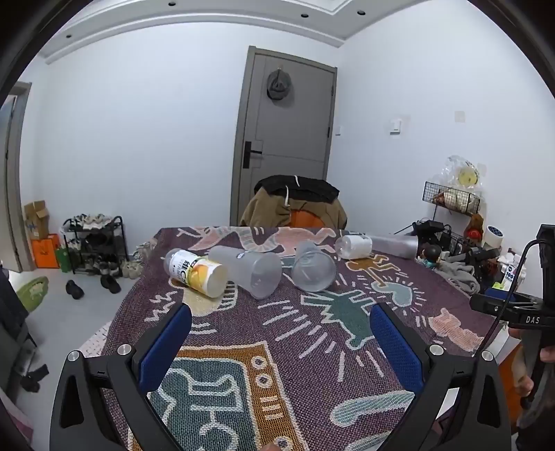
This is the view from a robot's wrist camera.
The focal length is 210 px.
Which is further off, the surface at (316,107) or the surface at (357,380)?
A. the surface at (316,107)
B. the surface at (357,380)
Answer: A
How far back from the lens is the surface at (347,267)?
A. 88 cm
B. 54 cm
Answer: B
How far back from the lens is the surface at (282,66)?
A. 36 cm
B. 143 cm
C. 284 cm
D. 72 cm
Answer: B
Hey, which is nearer the camera, the surface at (150,309) or the surface at (148,233)?
A. the surface at (150,309)
B. the surface at (148,233)
Answer: A
Tell me the distance from the viewpoint to the surface at (284,119).
A. 37 cm
B. 101 cm
C. 165 cm
D. 61 cm
Answer: C
